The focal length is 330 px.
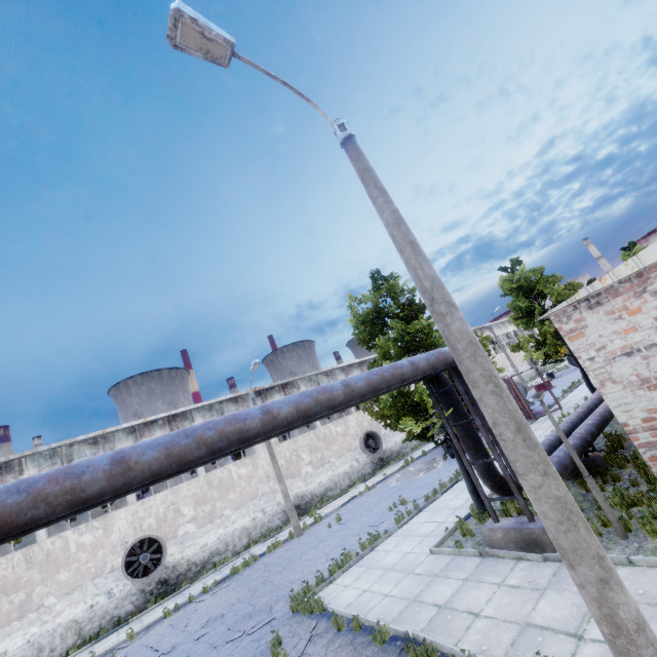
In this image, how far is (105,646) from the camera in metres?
14.8

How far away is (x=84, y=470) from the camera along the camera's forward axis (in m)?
4.18

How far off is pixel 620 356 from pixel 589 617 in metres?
5.78

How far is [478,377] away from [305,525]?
64.3 ft

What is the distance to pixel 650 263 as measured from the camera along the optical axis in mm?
7441

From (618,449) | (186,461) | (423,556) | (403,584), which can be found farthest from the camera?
(618,449)

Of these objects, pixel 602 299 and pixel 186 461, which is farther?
pixel 602 299

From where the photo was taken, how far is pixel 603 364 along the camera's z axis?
28.1ft

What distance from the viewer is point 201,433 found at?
505cm

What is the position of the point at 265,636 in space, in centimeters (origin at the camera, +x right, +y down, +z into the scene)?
(-184, 899, 957)

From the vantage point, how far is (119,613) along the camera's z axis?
56.2 feet

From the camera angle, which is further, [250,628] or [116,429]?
[116,429]

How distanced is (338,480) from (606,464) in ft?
64.3

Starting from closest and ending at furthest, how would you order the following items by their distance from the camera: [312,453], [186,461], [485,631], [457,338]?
[457,338], [186,461], [485,631], [312,453]

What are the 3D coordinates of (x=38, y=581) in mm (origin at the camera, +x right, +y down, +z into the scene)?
(-14373, 12542, 16281)

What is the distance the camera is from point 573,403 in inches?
866

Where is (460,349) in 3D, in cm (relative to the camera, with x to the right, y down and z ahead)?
(170, 27, 423)

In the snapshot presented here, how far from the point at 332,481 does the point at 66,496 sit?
24743 mm

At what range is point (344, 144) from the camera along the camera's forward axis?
17.7 feet

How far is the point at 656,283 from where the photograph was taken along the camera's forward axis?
7586mm

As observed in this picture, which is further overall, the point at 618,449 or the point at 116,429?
the point at 116,429

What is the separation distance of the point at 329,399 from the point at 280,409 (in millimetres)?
1059

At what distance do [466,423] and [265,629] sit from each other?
8.74m
